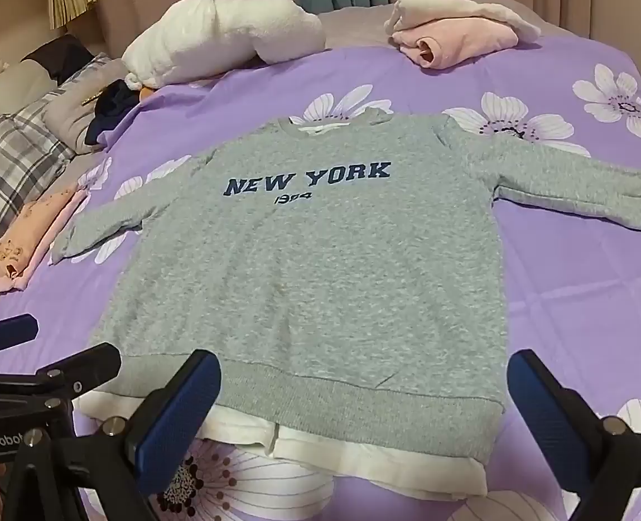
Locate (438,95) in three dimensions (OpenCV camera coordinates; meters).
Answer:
(0.186, -0.273, 0.491)

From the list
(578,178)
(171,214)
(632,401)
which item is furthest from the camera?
(171,214)

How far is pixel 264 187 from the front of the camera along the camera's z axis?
0.432 meters

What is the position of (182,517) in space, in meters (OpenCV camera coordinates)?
(-0.109, 0.185, 0.183)

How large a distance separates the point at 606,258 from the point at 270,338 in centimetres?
30.7

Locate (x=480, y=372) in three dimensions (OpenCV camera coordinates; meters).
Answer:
(0.101, 0.074, 0.195)

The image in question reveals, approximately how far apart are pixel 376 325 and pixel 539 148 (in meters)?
0.323

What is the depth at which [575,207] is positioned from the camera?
273mm

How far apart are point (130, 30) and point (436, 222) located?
1.807m

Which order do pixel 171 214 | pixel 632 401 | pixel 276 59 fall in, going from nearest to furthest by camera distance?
pixel 632 401 → pixel 171 214 → pixel 276 59

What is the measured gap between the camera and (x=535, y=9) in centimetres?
94.7

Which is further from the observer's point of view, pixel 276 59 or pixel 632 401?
pixel 276 59

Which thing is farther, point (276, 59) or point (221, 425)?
point (276, 59)

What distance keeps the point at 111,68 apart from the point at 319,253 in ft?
3.988

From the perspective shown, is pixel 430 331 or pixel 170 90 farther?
pixel 170 90

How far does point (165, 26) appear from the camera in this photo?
1.894ft

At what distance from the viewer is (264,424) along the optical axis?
207 millimetres

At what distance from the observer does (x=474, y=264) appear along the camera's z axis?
0.261 m

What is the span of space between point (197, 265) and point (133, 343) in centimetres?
10.8

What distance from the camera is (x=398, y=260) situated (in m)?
0.289

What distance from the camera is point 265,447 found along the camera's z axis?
202 millimetres

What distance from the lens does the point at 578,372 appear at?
7.11 inches

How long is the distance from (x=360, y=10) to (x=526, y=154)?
3.384ft
